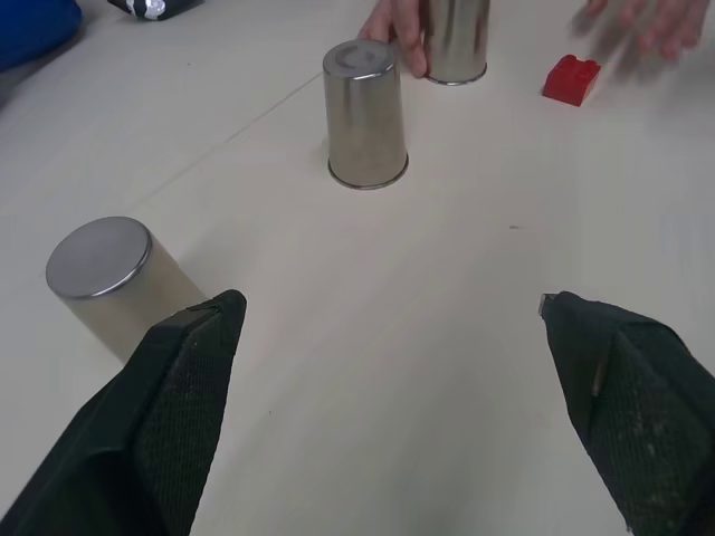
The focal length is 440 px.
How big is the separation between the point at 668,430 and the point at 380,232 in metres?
0.233

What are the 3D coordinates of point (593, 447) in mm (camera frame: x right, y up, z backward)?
(43, -32, -79)

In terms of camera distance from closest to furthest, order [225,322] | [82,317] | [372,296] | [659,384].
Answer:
1. [659,384]
2. [225,322]
3. [82,317]
4. [372,296]

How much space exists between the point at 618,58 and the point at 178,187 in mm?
383

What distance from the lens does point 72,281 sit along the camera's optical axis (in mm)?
191

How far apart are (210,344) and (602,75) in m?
0.406

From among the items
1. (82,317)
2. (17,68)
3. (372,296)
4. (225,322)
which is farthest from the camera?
(17,68)

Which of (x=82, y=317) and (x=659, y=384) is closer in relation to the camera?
(x=659, y=384)

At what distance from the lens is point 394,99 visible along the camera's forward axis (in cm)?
28.0

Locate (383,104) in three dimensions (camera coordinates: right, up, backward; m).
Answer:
(0.016, 0.104, -0.276)

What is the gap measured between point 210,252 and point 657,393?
0.267 m

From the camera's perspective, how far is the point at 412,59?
0.374 meters

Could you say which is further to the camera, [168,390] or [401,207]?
[401,207]

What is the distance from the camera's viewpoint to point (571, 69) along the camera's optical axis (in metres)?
0.339

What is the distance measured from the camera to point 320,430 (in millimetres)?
206

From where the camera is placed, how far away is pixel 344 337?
0.242m

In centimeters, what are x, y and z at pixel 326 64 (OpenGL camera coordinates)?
(-1.9, 12.8, -27.1)

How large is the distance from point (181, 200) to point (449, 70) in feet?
0.795

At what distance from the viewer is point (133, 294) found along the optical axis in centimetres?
19.4

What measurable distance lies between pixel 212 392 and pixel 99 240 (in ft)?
0.517

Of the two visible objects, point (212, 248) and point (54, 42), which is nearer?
point (212, 248)

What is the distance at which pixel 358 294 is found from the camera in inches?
10.25

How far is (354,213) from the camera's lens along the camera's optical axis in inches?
11.84
